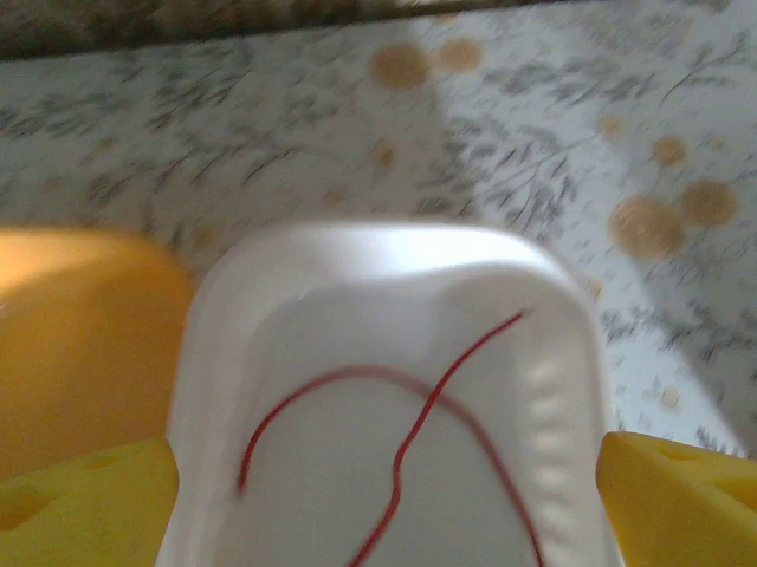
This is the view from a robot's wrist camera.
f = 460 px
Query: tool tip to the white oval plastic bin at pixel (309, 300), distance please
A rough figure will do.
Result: about 16 cm
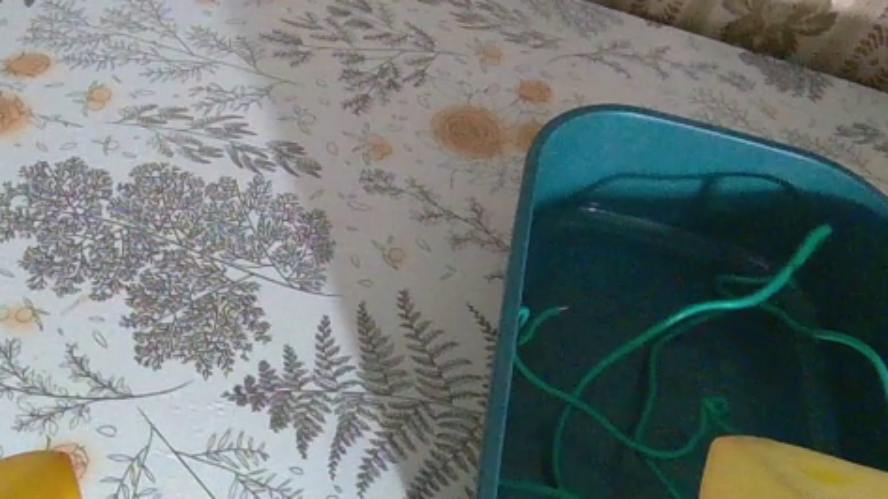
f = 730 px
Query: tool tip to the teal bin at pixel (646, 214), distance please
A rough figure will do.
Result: about 29 cm
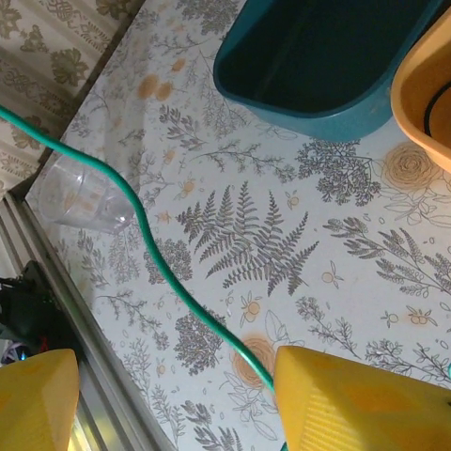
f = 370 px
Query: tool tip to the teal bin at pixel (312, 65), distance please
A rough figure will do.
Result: about 34 cm
